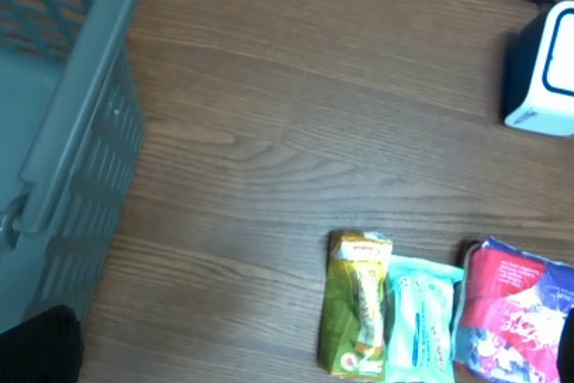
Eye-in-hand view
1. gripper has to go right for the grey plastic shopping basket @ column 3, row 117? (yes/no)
no
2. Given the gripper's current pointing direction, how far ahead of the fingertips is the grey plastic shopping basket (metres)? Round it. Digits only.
0.33
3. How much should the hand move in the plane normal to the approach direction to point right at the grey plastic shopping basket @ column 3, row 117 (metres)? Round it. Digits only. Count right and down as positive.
-0.29, 0.07
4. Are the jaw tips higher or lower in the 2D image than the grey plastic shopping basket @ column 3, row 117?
lower
